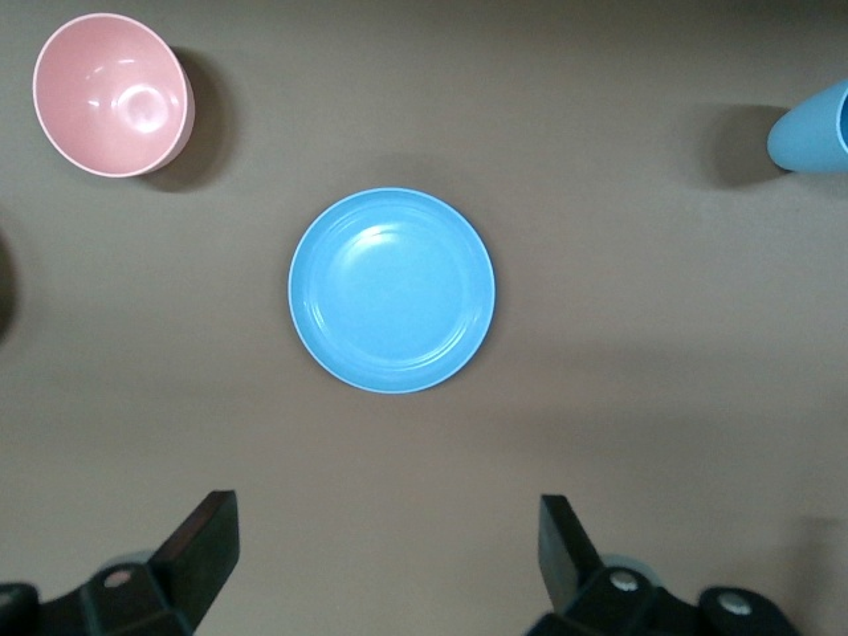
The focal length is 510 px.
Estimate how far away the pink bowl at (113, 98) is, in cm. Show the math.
Real span ≈ 13.3 cm
Edges: (44, 129), (178, 62)
Span in the image = √((178 − 44)² + (129 − 62)²) = 150 px
Depth = focal length × real span / span in the image = 510 × 13.3 / 150 = 45.2 cm
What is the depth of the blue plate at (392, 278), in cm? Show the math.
Real span ≈ 19.8 cm
Edges: (391, 188), (391, 392)
Span in the image = 392 − 188 = 204 px
Depth = focal length × real span / span in the image = 510 × 19.8 / 204 = 49.5 cm
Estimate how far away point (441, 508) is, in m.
0.548
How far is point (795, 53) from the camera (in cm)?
47.4
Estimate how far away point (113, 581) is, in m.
0.102
